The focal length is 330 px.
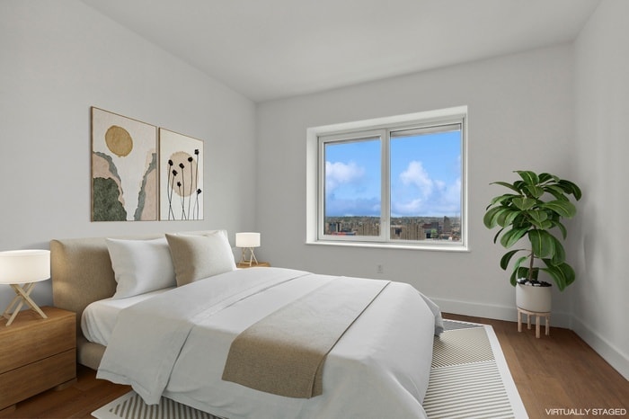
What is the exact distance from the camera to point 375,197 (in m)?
4.47

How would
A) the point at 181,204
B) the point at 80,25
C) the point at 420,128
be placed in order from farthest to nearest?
the point at 420,128
the point at 181,204
the point at 80,25

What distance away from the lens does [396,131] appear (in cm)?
436

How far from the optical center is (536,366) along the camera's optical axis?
238 cm

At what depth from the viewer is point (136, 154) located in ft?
9.87

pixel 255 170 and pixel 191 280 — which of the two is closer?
pixel 191 280

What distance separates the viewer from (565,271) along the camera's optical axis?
289 centimetres

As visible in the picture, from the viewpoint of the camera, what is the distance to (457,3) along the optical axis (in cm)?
260

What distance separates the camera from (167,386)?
172 cm

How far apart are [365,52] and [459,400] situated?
10.2ft

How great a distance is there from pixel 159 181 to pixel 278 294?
6.01ft

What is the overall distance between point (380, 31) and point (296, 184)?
2.20m

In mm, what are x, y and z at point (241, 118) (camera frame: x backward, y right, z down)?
(-4488, -1005, -1251)

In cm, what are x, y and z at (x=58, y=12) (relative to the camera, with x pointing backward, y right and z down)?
(-243, -190, -146)

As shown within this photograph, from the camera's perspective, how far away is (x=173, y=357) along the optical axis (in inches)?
68.2

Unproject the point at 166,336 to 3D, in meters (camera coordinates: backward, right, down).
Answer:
(-1.78, -0.80, 0.69)

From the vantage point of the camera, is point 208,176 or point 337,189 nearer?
point 208,176

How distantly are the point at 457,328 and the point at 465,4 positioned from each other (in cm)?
285

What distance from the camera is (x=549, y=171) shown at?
3.29 m

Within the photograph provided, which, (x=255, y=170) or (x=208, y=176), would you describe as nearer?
(x=208, y=176)

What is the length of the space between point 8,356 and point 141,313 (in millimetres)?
681

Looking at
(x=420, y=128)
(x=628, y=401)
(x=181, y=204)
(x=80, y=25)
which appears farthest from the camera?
(x=420, y=128)

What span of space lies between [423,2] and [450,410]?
2868mm
